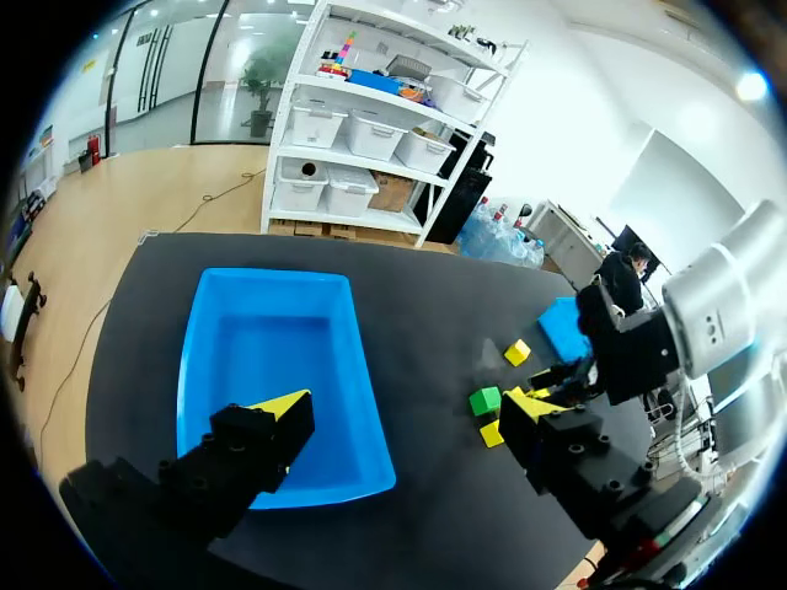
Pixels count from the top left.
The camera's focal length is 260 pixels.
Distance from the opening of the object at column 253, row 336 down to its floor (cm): 6.7cm
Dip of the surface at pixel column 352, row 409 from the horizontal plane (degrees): 85°
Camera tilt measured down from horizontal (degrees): 42°
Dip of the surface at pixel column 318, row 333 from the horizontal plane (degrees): 1°
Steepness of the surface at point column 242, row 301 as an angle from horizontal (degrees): 87°
